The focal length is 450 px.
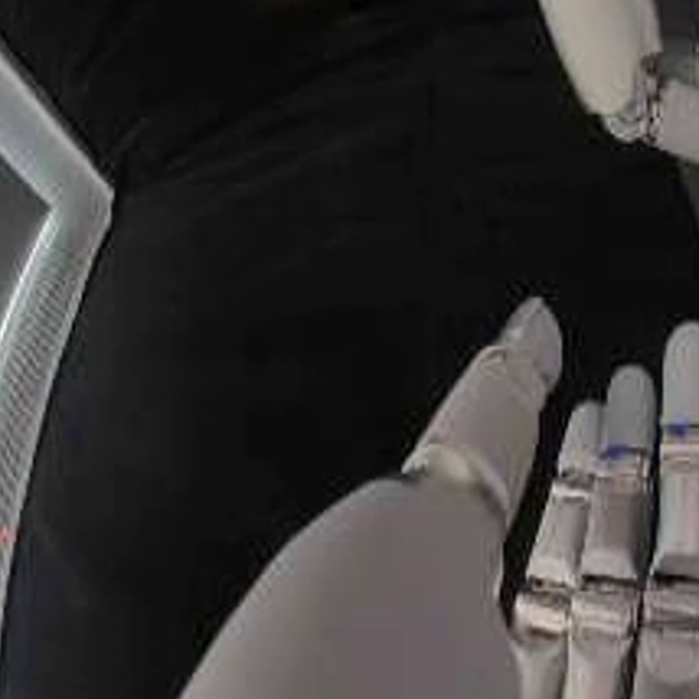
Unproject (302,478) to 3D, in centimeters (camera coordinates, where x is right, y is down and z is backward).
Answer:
(-8.9, 18.3, -80.8)

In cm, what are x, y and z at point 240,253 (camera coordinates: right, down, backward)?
(-29.8, -21.6, -124.0)

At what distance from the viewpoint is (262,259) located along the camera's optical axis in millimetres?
1180

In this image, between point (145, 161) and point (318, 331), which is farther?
point (145, 161)

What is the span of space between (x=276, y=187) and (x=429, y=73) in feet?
1.72

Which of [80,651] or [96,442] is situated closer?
[80,651]

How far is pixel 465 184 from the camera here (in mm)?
999

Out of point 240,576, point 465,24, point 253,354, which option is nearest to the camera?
point 240,576

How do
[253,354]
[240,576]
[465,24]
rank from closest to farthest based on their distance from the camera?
[240,576], [253,354], [465,24]

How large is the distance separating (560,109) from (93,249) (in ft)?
5.35

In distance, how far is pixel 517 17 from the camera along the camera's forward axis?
4.393 feet

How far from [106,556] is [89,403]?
0.43 meters

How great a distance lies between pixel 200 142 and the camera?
1746 millimetres

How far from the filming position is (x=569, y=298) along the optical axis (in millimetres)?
745

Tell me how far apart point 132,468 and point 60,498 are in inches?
10.80

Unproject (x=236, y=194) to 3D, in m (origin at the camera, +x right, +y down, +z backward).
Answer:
(-0.355, -0.394, -1.410)

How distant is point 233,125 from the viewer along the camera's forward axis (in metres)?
1.68

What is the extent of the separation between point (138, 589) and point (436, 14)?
167.9 centimetres

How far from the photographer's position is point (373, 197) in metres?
1.11

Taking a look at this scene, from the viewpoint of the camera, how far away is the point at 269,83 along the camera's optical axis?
1740mm

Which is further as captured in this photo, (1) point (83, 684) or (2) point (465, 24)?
(2) point (465, 24)

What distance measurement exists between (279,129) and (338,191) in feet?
1.52

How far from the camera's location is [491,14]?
4.605 feet
